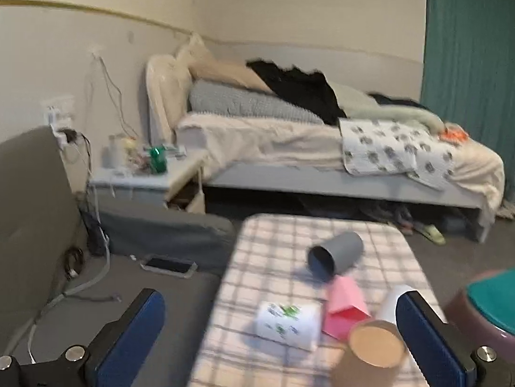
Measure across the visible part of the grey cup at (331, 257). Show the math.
Actual size: about 11.4 cm
Edge pixels: (309, 268), (363, 244)
Apparent size = sqrt((363 - 309)^2 + (268 - 244)^2) = 59 px
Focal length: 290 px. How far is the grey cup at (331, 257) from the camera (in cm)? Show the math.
Distance from the camera = focal length * actual size / apparent size = 290 * 11.4 / 59 = 56.0 cm
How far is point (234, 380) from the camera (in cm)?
32.7
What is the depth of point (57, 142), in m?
0.717
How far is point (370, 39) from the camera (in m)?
2.427
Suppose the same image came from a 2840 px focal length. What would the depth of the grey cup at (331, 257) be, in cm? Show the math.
Distance from the camera = focal length * actual size / apparent size = 2840 * 11.4 / 59 = 548.7 cm
